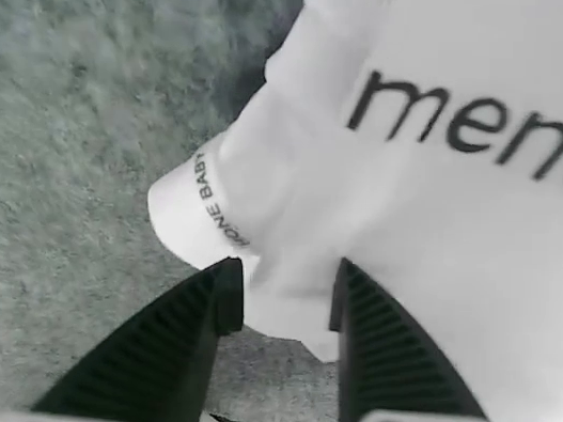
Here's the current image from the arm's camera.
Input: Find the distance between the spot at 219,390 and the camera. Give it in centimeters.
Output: 25.2
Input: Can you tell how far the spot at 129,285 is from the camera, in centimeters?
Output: 20.9
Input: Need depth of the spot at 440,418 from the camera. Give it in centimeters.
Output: 8.0
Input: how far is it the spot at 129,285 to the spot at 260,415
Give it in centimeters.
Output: 11.0
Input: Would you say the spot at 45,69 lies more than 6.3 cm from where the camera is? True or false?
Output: True.
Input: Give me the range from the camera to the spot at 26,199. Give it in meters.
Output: 0.184
